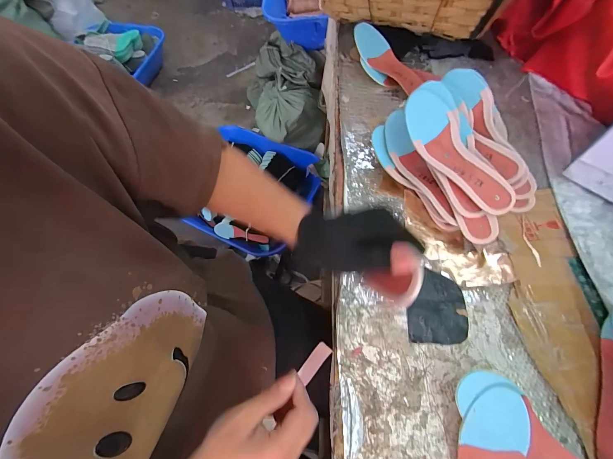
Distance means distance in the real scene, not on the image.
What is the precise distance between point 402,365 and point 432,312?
8.2 centimetres

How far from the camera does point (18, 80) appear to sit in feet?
0.518

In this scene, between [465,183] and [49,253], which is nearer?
[49,253]

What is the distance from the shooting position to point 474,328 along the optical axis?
1.194ft

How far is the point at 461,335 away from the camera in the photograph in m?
0.357

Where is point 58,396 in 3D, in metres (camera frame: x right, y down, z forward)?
(-0.172, 0.116, 0.190)

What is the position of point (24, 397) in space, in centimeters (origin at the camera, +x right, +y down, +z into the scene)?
(-18.1, 10.8, 17.6)

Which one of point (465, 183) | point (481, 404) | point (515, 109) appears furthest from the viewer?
point (515, 109)

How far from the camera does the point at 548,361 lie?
34.2 centimetres

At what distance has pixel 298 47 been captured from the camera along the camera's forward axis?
3.722ft

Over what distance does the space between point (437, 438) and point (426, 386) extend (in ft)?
0.167

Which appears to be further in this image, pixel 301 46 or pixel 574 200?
pixel 301 46

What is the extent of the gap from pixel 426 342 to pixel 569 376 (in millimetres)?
166

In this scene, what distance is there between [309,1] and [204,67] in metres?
0.948

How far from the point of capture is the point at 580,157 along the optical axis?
42.6 centimetres

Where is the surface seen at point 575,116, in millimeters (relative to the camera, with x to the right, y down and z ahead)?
(507, -213, 516)

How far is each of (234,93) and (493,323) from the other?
1.861 metres

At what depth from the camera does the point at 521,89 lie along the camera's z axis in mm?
555

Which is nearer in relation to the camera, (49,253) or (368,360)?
(49,253)

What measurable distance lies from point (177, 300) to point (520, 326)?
42.8 cm

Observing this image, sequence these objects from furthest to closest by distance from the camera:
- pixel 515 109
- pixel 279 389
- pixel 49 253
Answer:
1. pixel 515 109
2. pixel 279 389
3. pixel 49 253

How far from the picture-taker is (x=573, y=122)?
0.511m

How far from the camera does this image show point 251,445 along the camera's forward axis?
0.826 feet
